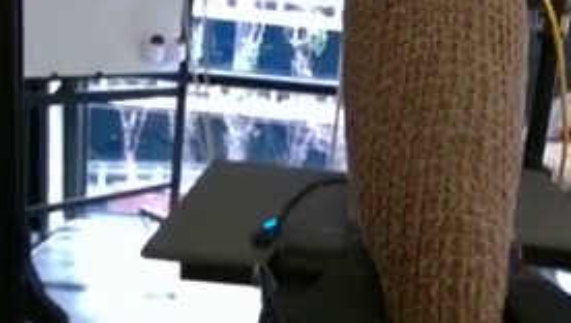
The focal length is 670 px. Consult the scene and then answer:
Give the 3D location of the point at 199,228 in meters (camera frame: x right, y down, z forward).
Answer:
(-0.143, 0.116, 1.191)

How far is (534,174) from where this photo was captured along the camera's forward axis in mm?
1420

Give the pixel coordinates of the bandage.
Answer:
(439, 172)

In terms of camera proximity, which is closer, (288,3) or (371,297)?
(371,297)

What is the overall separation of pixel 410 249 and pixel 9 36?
62.9 centimetres

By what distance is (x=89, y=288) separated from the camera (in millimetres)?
2998

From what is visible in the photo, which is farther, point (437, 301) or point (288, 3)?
point (288, 3)

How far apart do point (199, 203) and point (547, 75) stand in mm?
794

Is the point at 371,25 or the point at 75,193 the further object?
the point at 75,193

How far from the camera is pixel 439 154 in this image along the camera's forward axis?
8.5 centimetres

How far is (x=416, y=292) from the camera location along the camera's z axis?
0.268 feet

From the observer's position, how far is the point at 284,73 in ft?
11.386

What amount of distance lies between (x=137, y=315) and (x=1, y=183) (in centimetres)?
221.9

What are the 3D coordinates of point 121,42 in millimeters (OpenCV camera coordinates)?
(-706, -523, 3041)

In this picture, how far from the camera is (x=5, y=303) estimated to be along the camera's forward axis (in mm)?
727

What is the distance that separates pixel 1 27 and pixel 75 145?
287.0 cm

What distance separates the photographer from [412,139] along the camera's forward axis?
8.7cm

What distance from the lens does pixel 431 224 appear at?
3.29 inches
